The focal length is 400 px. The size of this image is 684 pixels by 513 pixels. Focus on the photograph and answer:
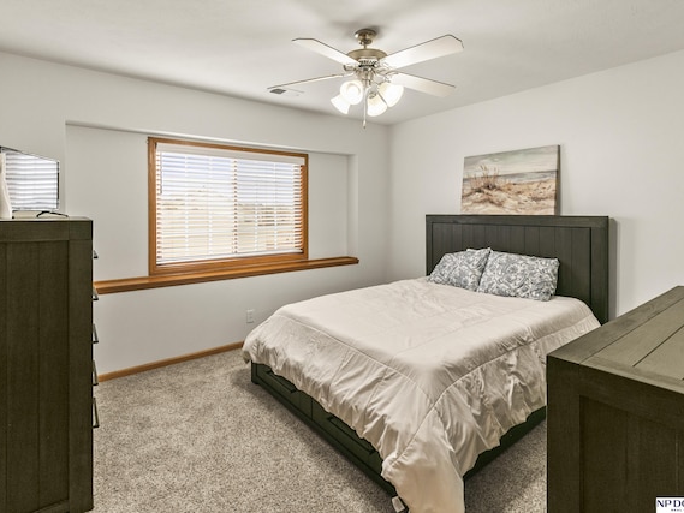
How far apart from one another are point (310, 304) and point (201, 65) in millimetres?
1961

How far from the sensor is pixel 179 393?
2963 mm

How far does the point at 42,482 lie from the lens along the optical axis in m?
1.15

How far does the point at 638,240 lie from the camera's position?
3.09 m

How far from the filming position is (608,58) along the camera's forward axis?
9.63ft

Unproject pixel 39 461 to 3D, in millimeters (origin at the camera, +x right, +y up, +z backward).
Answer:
(-897, -608, -1141)

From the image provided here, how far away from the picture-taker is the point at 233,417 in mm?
2622

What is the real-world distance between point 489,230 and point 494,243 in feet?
0.46

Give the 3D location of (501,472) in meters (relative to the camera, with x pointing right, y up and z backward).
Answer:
(0.83, -1.13, -2.09)

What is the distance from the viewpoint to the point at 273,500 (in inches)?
74.1

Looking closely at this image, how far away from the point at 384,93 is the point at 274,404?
2.20 m

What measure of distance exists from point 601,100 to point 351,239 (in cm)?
282

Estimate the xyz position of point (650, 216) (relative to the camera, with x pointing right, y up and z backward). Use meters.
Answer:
(2.30, 0.30, -3.02)

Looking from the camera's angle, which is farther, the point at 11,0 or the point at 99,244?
the point at 99,244

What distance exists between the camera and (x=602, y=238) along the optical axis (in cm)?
317

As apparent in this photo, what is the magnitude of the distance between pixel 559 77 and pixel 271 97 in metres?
2.51

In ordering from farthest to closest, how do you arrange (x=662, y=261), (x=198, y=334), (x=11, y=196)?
(x=198, y=334)
(x=662, y=261)
(x=11, y=196)

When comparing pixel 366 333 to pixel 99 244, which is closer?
pixel 366 333

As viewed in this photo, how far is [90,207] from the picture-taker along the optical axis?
3.19m

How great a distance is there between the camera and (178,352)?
3.56m

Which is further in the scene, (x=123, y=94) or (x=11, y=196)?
(x=123, y=94)

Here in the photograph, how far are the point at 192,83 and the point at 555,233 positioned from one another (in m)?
3.36

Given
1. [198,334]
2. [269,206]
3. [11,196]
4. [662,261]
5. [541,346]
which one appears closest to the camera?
[11,196]
